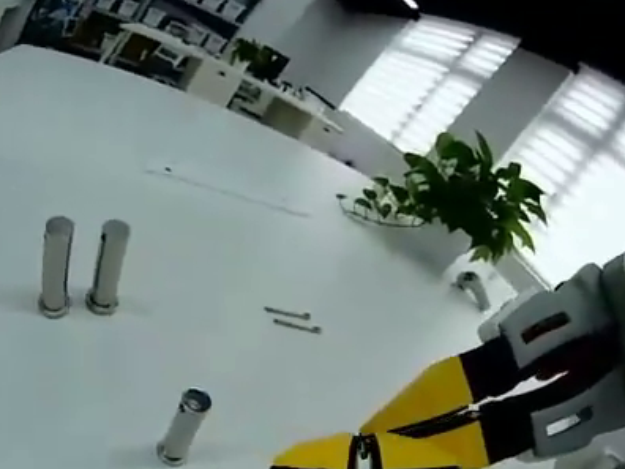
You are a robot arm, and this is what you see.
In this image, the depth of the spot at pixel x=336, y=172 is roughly 1.093 meters.
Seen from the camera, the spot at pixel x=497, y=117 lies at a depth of 2.465 meters.
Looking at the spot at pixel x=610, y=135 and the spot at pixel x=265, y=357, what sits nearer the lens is the spot at pixel x=265, y=357.
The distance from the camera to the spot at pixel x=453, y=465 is 0.066 meters.
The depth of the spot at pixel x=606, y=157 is 1.710 meters.
